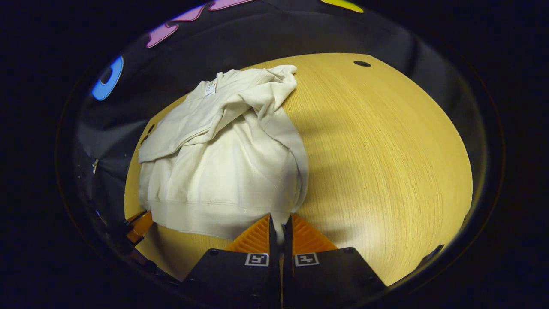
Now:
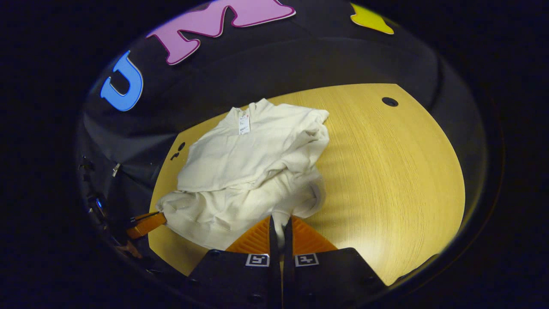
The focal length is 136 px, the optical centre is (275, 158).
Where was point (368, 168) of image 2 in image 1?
[348, 110]
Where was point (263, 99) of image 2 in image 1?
[232, 70]
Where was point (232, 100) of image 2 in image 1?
[202, 76]
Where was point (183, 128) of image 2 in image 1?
[154, 113]
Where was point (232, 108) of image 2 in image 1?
[201, 82]
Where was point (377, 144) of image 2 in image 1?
[353, 91]
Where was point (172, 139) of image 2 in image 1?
[143, 125]
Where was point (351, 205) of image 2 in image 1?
[336, 148]
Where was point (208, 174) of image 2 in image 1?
[166, 137]
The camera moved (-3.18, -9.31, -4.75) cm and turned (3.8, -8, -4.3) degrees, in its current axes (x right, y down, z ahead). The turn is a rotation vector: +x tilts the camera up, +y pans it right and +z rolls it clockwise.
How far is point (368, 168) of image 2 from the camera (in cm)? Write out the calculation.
Match in image 1: (348, 110)
Lens distortion: too large to triangulate
Depth ~ 22.9 cm
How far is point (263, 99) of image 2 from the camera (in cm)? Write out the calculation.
Match in image 1: (232, 70)
Lens distortion: too large to triangulate
Depth ~ 45.6 cm
